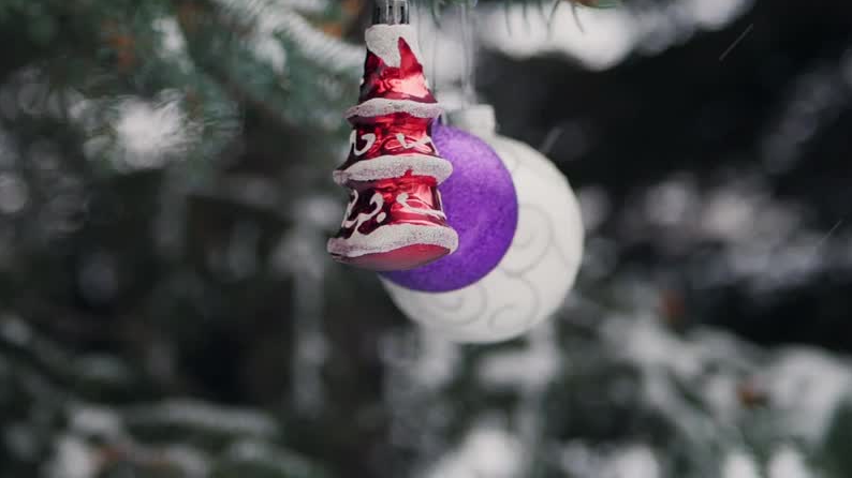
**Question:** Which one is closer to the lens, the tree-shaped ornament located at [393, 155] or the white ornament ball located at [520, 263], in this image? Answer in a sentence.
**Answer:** For the tree-shaped ornament located at [393, 155] versus the white ornament ball located at [520, 263], closer to the camera is the tree-shaped ornament.

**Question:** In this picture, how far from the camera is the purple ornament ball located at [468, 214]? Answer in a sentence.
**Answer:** The purple ornament ball located at [468, 214] appears at a camera distance of 23.2 in.

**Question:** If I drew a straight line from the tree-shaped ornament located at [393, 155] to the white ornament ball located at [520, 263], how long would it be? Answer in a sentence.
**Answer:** The distance separating the tree-shaped ornament located at [393, 155] and the white ornament ball located at [520, 263] is roughly 4.5 in.

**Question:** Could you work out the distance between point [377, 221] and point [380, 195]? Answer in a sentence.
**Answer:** Going straight from point [377, 221] to point [380, 195] covers 0.4 in.

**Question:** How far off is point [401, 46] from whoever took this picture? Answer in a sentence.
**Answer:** Point [401, 46] sits 21.7 in from the camera.

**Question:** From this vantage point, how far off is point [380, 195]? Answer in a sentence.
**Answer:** In camera coordinates, point [380, 195] has a depth of 21.1 in.

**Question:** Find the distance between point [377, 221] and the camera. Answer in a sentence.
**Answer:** Point [377, 221] has a depth from the camera of 20.9 in.

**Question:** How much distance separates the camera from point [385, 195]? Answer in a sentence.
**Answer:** Point [385, 195] lies at roughly 21.1 in from the camera.

